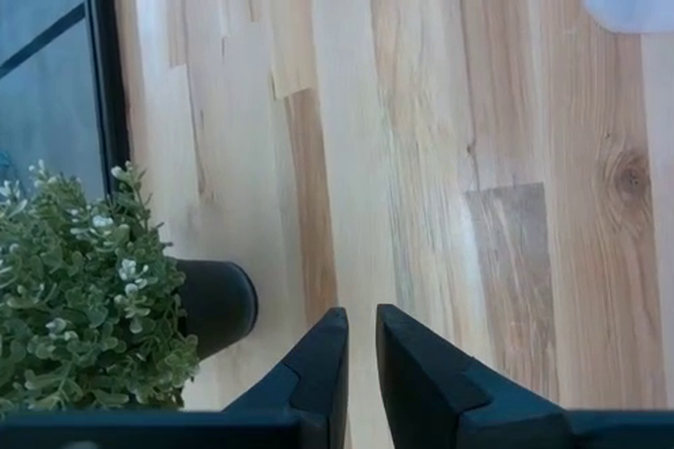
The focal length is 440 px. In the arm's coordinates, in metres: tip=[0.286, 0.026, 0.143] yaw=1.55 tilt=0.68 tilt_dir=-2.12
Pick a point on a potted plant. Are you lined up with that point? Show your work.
Potted plant: pixel (64, 273)
Going straight down, the gripper lands at: (505, 277)
Gap right in the image ≈ -0.162 m
Gap up in the image ≈ 0.006 m
Image right, in the arm's axes = (cos(yaw), sin(yaw)) = (cos(1.55), sin(1.55)) = (0.021, 1.000)
Image up, in the arm's axes = (-sin(yaw), cos(yaw)) = (-1.000, 0.021)
Move = gap right × image right + gap up × image up = -0.162 × (0.021, 1.000) + 0.006 × (-1.000, 0.021) = (-0.009, -0.162) m
New position = tip + move = (0.286, 0.026) + (-0.009, -0.162) = (0.277, -0.136) m
Distance to move = √((-0.009)² + (-0.162)²) = 0.162 m
Lined up (within 0.02 m)? 0.162 ≥ 0.02, so no
